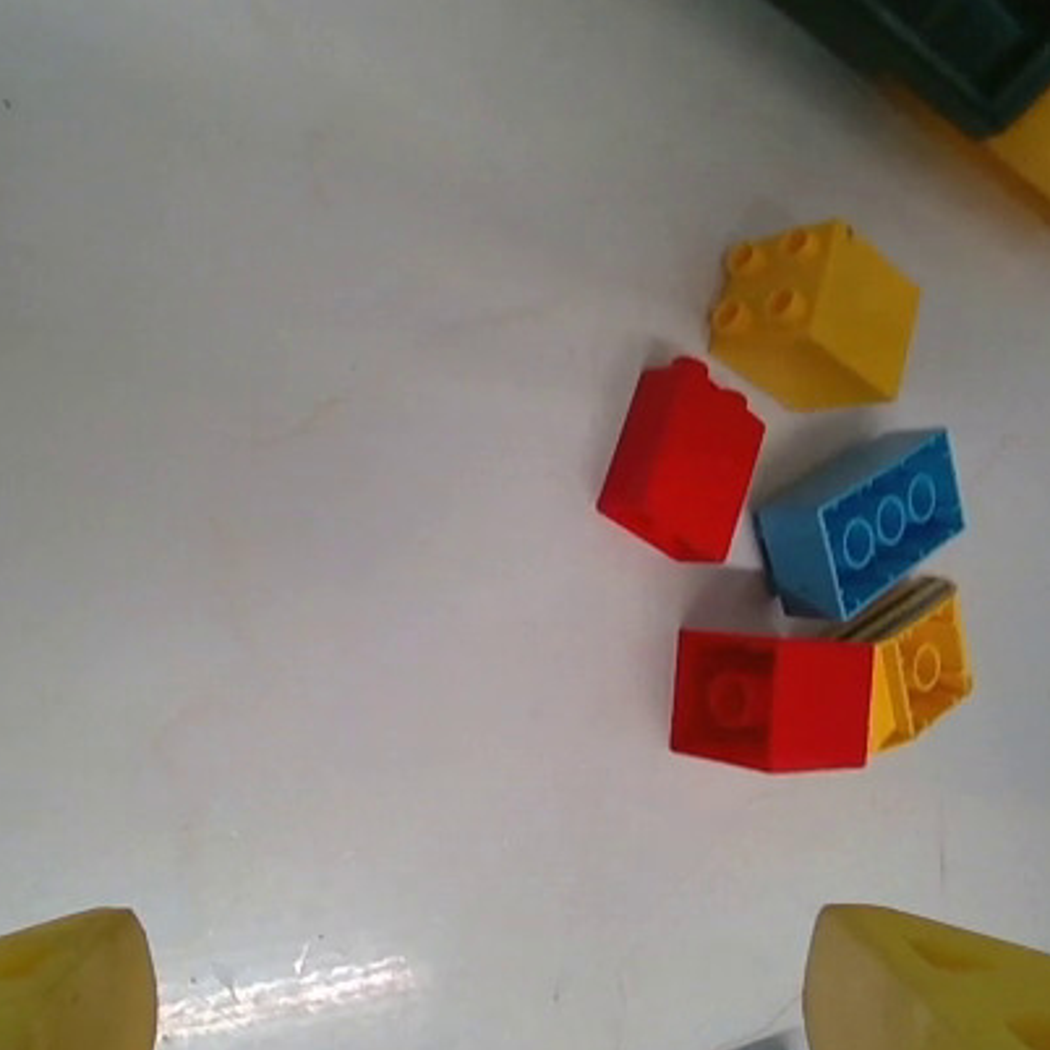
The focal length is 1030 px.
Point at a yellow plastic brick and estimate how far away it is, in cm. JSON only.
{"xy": [811, 319], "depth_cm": 24.0}
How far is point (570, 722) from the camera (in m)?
0.241
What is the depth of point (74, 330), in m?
0.174
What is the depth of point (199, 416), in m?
0.187
